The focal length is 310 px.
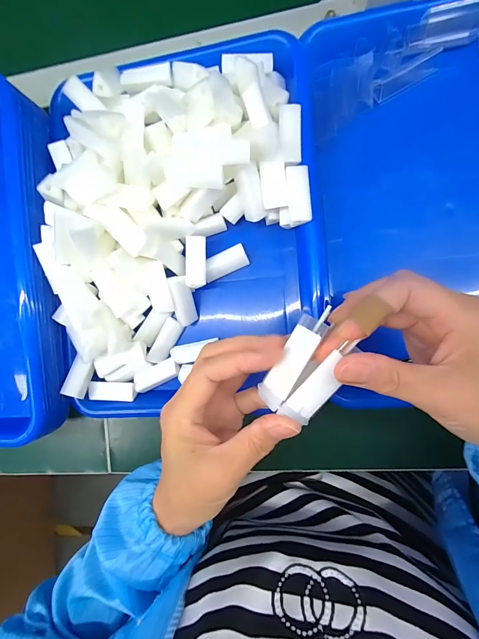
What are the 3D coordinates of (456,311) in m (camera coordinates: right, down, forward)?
(0.115, -0.004, 0.165)

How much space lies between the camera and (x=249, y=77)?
0.237m

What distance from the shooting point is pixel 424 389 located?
0.174 m

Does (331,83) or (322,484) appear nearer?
(331,83)

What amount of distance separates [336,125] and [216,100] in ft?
0.356

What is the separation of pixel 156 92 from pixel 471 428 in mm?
335

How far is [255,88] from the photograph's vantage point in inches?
9.43

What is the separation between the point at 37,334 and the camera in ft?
0.915

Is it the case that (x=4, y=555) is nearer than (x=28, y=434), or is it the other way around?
(x=28, y=434)

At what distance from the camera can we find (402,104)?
27.7cm

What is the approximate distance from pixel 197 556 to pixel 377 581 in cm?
12.5

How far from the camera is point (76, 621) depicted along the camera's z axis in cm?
24.1

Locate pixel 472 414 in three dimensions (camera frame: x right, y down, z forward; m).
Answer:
(0.127, 0.052, 0.171)

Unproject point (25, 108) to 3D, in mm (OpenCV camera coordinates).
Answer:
(-194, -191, 284)

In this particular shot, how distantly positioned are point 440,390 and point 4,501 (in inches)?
50.67

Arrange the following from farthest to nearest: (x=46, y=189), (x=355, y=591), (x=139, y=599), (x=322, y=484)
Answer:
(x=322, y=484) → (x=46, y=189) → (x=139, y=599) → (x=355, y=591)

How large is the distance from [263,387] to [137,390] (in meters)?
0.156

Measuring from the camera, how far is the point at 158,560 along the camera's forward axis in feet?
0.718

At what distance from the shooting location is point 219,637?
169 millimetres

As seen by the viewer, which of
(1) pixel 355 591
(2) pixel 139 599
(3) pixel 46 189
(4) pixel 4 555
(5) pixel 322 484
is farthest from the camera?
(4) pixel 4 555

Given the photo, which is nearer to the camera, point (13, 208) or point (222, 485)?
point (222, 485)

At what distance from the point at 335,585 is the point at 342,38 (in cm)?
41.0

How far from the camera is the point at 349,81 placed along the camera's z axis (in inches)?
10.76
